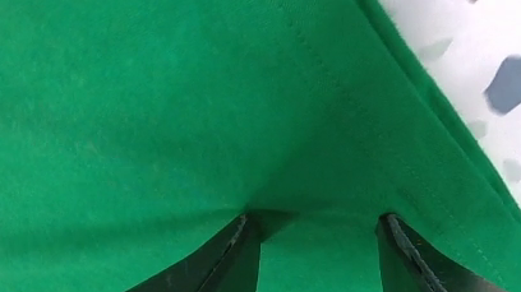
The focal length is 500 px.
To grasp the green cloth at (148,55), the jaws have to slide left.
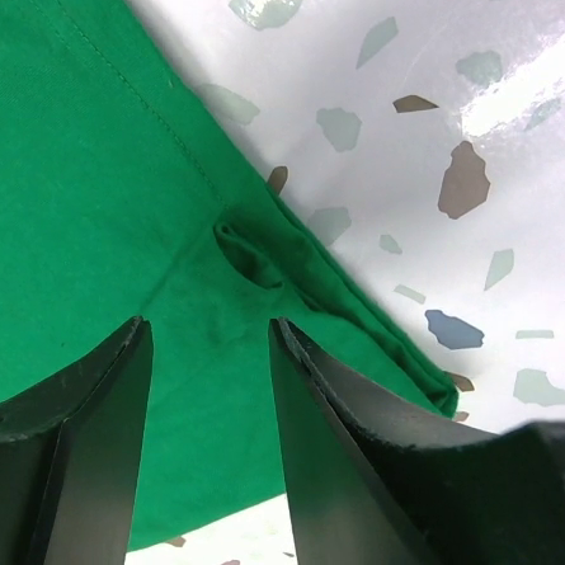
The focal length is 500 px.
To grasp the bright green soft-fabric t-shirt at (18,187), the jaws have to slide left.
